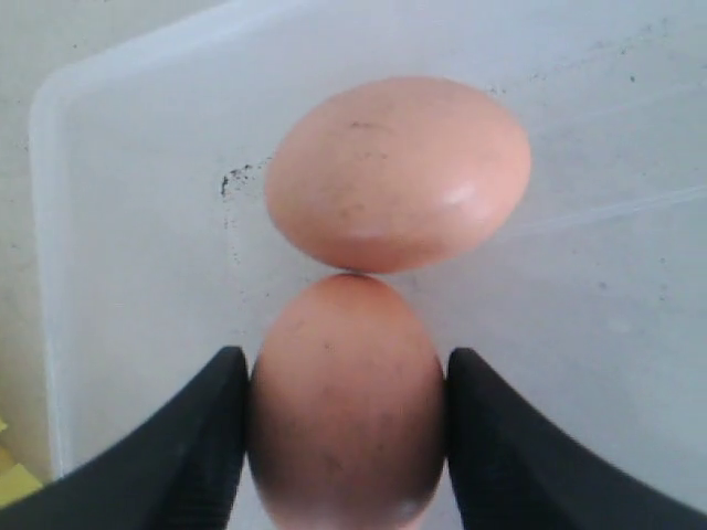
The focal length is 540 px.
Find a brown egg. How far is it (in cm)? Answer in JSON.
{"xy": [347, 425], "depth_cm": 9.5}
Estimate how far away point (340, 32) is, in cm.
15.3
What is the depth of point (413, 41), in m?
0.147
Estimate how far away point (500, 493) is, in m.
0.085
